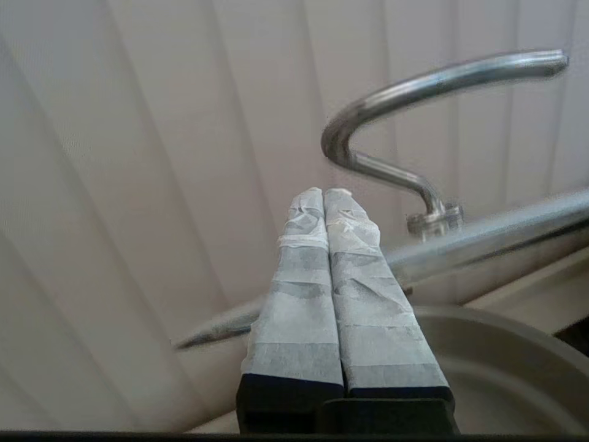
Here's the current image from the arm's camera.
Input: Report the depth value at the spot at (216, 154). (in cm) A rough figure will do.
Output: It's roughly 36 centimeters from the lens.
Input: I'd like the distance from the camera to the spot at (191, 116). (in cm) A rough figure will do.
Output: Depth: 34 centimeters.
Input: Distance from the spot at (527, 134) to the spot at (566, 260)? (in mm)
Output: approx 230 millimeters
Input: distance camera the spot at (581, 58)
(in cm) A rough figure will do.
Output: 46 centimeters from the camera.
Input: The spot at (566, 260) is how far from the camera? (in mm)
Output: Depth: 590 millimeters.
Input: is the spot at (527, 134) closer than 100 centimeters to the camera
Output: yep
